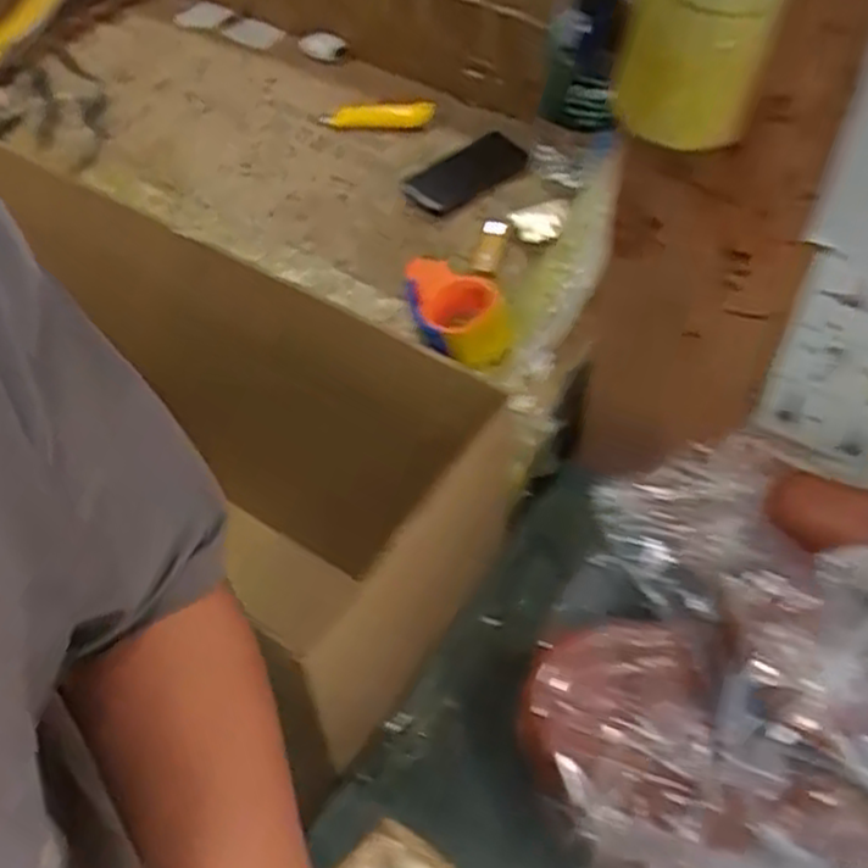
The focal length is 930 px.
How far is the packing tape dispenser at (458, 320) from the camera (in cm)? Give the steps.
Endpoints: (409, 262), (498, 363)
Actual size ≈ 13.9 cm
Size in the image = √((498 - 409)² + (363 - 262)²) = 135 px
Distance = focal length × actual size / size in the image = 930 × 13.9 / 135 = 95.8 cm
